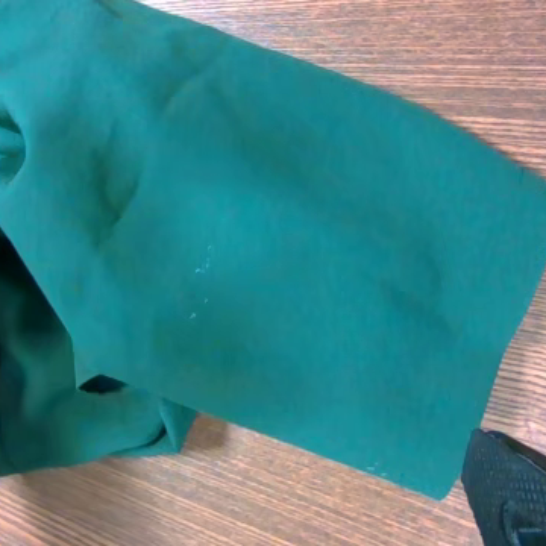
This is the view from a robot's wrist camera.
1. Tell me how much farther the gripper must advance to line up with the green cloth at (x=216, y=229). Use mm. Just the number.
169
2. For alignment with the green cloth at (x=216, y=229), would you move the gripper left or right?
left
